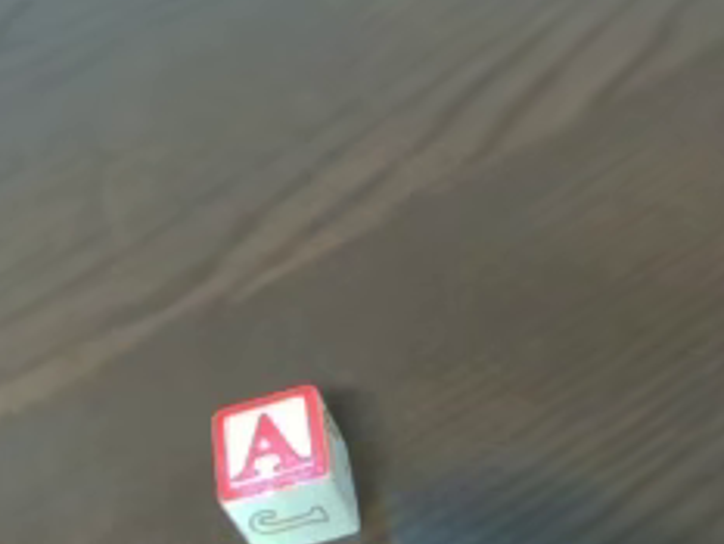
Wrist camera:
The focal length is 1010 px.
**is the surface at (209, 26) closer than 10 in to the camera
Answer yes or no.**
no

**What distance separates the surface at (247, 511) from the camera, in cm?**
25.5 cm

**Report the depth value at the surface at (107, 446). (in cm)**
31.1 cm

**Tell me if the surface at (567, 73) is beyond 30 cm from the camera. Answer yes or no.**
yes

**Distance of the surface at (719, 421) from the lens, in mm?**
264 mm

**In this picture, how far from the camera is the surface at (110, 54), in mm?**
470 mm

